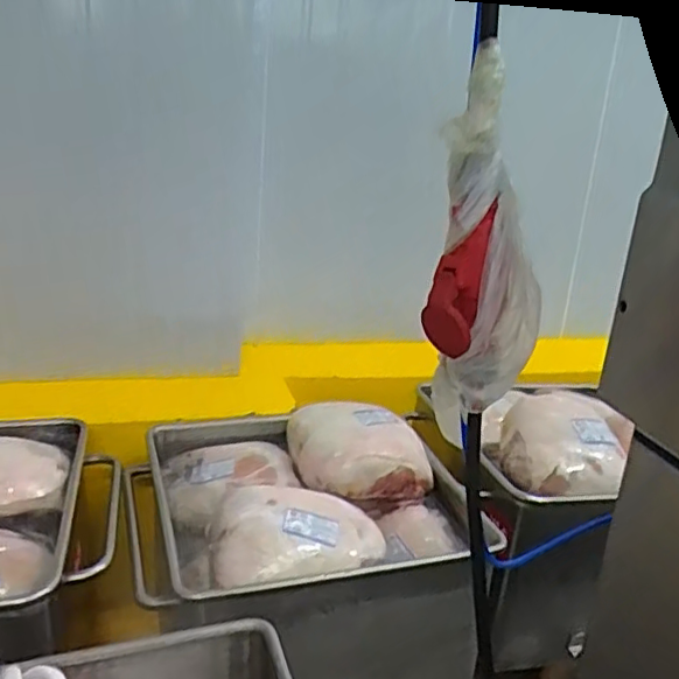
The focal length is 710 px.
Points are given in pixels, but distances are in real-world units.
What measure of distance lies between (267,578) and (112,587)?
0.500 metres

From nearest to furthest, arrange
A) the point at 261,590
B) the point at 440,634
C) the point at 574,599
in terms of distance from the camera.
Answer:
the point at 261,590 < the point at 440,634 < the point at 574,599

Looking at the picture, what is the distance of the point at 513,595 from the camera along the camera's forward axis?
1.557m

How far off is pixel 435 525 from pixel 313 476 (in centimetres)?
29.4

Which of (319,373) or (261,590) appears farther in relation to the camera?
(319,373)

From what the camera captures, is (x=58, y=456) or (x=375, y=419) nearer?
(x=58, y=456)

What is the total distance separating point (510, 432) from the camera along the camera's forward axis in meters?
1.653

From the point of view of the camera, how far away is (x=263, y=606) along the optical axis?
124.5cm

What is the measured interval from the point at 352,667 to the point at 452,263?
101.2cm

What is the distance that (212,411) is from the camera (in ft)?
6.825

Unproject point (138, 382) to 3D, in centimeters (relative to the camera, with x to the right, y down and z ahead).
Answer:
(-55.3, 11.7, 194.7)

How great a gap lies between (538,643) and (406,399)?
0.738 meters

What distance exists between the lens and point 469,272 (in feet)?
2.089

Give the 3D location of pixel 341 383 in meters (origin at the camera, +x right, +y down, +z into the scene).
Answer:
(0.005, 0.132, 2.130)

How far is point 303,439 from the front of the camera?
1.652 m

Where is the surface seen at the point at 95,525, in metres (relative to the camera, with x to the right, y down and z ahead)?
(-0.604, 0.460, 1.751)

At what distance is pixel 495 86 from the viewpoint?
2.025 ft

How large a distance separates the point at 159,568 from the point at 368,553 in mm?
604

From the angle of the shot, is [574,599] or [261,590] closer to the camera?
[261,590]

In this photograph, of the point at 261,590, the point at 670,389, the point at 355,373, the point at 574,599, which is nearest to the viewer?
the point at 670,389

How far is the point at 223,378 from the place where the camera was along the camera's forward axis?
2025mm

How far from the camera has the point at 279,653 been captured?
1.099m

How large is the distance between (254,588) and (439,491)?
0.513 metres
